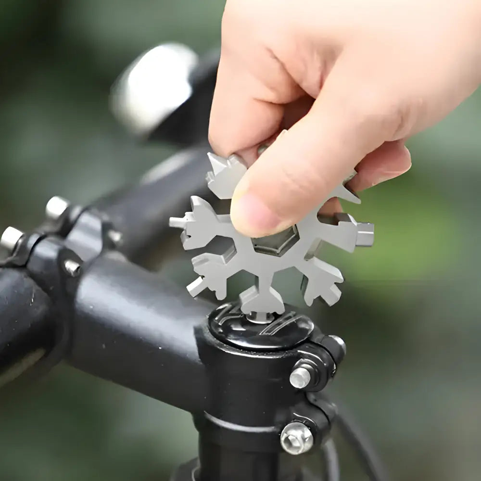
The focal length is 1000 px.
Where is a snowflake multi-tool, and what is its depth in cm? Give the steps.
Pixel: (266, 247)
Endpoints: (170, 224), (372, 244)
Span in the image = √((372 − 170)² + (244 − 224)²) = 203 px
Physical span ≈ 6.3 cm
Distance = focal length × physical span ÷ span in the image = 1000 × 6.3 ÷ 203 = 31.0 cm
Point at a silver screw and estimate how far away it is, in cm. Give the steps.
Pixel: (296, 438)
Endpoints: (280, 435), (313, 442)
Span in the image = √((313 − 280)² + (442 − 435)²) = 34 px
Physical span ≈ 1.0 cm
Distance = focal length × physical span ÷ span in the image = 1000 × 1.0 ÷ 34 = 29.4 cm
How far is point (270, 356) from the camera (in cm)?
30.6
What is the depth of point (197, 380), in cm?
31.9
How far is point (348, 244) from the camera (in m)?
0.302
